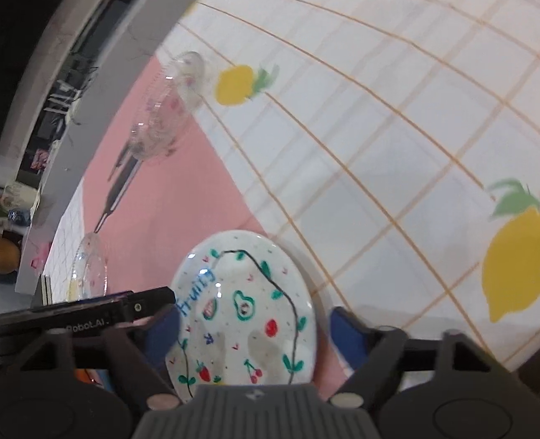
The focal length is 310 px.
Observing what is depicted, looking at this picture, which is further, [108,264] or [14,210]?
[14,210]

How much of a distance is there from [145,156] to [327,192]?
265mm

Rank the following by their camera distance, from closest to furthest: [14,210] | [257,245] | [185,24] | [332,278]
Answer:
[332,278] < [257,245] < [185,24] < [14,210]

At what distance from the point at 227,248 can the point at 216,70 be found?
0.207 m

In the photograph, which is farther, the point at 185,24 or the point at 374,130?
the point at 185,24

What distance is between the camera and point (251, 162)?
24.2 cm

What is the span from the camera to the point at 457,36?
0.152 metres

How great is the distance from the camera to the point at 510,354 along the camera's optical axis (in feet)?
0.334

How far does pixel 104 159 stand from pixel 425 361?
0.538m

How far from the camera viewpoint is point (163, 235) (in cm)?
29.5

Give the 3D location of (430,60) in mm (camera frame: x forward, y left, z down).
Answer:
(163, -103, -102)

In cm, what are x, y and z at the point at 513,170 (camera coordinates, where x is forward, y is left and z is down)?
(12.0, -12.1, -2.6)

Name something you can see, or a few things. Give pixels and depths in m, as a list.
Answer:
- plate (248, 311): 0.195 m

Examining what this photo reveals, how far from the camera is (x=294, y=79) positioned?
0.769 feet

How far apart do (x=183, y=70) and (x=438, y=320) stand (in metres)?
0.384

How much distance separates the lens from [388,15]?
0.621 feet

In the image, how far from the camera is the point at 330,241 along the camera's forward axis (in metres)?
0.182

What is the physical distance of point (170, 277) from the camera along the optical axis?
27.2 centimetres
